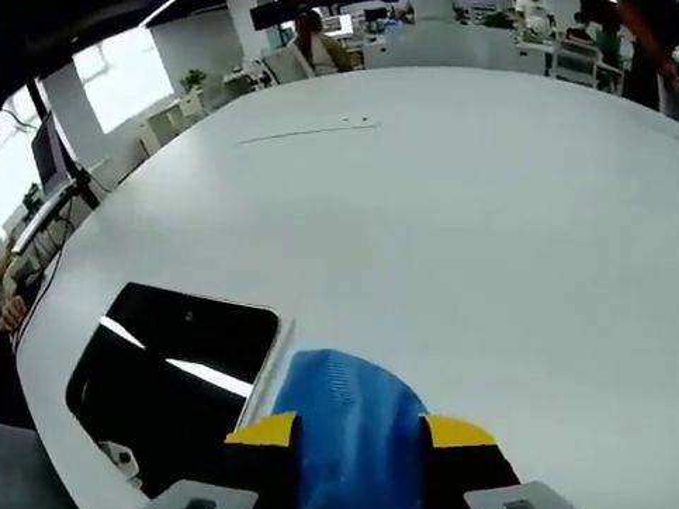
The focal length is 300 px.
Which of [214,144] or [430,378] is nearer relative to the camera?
[430,378]

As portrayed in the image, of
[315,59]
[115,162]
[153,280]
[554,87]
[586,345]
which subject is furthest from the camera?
[115,162]

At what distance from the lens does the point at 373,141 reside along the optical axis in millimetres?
385

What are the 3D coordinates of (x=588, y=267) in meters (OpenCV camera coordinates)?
(0.192, 0.004, 0.169)

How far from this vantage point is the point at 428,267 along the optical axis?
0.200m

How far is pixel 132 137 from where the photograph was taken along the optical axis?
11.552 ft

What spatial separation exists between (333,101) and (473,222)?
501mm

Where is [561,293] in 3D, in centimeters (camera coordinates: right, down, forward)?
(15.3, 2.2, 16.0)

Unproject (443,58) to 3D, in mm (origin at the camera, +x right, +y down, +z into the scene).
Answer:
(362, -711, 840)

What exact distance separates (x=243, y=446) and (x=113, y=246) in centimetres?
43.4

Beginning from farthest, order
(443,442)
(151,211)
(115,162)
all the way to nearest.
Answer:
(115,162) → (151,211) → (443,442)

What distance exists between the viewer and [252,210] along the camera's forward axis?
12.22 inches

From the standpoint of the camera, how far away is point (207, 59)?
13.193ft

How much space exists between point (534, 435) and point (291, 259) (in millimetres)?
207

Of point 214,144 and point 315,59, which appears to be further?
point 315,59

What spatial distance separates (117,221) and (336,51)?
1.988 metres

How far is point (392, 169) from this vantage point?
1.031 feet

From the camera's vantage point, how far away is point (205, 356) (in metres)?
0.175

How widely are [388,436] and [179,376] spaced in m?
0.151

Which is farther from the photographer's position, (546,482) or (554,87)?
(554,87)

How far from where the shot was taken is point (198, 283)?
23.8 centimetres

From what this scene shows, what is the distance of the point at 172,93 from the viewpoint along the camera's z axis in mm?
3788

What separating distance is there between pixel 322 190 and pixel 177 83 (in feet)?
17.068
